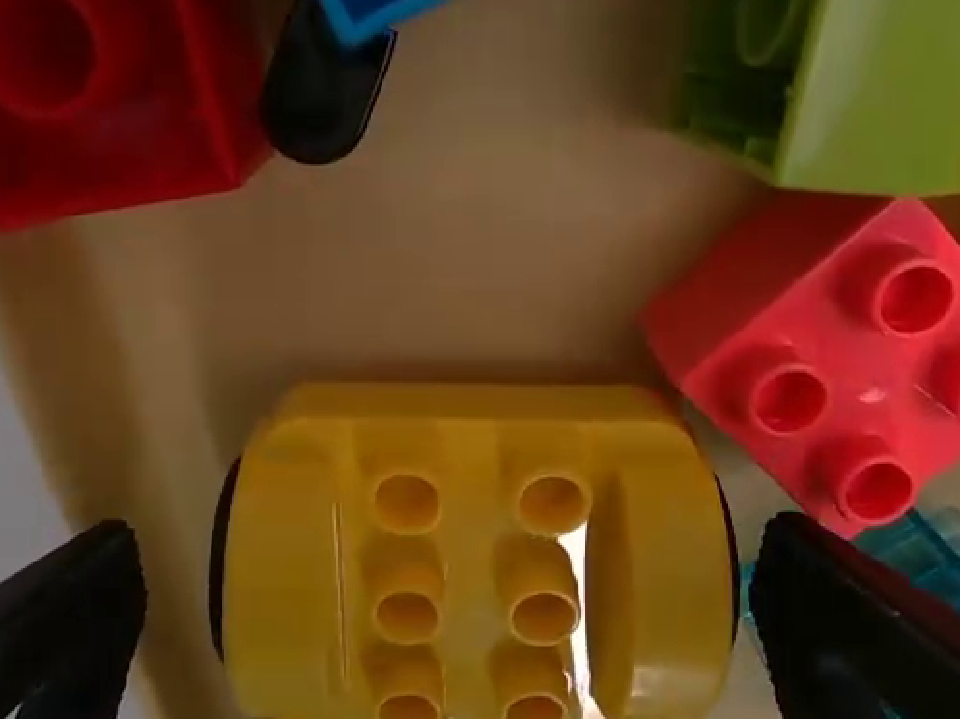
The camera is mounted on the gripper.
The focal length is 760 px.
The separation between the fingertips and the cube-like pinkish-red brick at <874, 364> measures 5.5 cm.
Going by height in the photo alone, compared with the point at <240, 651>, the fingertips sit higher.
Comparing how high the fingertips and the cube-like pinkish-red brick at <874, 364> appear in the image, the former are lower.
